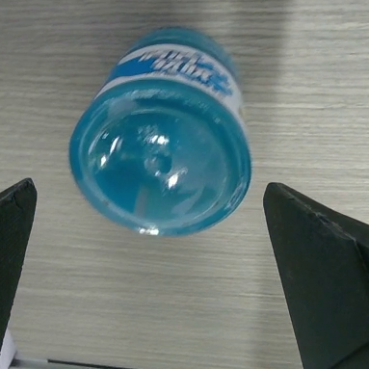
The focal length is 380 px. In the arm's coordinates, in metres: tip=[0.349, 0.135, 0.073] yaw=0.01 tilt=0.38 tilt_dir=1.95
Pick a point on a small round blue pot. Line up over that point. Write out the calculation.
Small round blue pot: at (160, 133)
Spot straight below the gripper: (154, 186)
Offset right in the image: about 0.004 m
Offset up in the image: about 0.029 m
Image right, in the arm's axes = (cos(yaw), sin(yaw)) = (cos(0.01), sin(0.01)) = (1.000, 0.010)
Image up, in the arm's axes = (-sin(yaw), cos(yaw)) = (-0.010, 1.000)
Move = offset right * image right + offset up * image up = 0.004 * (1.000, 0.010) + 0.029 * (-0.010, 1.000) = (0.004, 0.029) m
New position = tip + move = (0.349, 0.135) + (0.004, 0.029) = (0.353, 0.164) m
Length of the move = sqrt(0.004^2 + 0.029^2) = 0.029 m
Lined up to begin with (within 0.02 m)? 0.029 >= 0.02, so no
